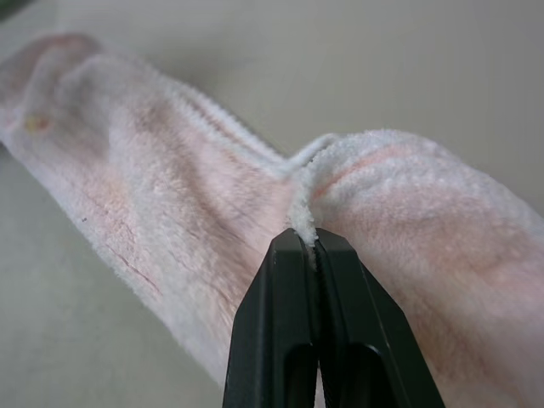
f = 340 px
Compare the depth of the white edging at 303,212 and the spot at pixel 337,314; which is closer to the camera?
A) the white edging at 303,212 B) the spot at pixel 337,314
B) the spot at pixel 337,314
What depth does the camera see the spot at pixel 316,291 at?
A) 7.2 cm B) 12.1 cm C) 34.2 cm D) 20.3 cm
A) 7.2 cm
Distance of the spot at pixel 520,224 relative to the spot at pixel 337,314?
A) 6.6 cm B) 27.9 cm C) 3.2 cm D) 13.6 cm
A) 6.6 cm
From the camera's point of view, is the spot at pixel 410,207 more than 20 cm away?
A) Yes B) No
B) No
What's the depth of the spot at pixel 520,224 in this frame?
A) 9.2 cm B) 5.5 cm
A) 9.2 cm
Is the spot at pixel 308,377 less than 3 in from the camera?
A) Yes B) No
A) Yes
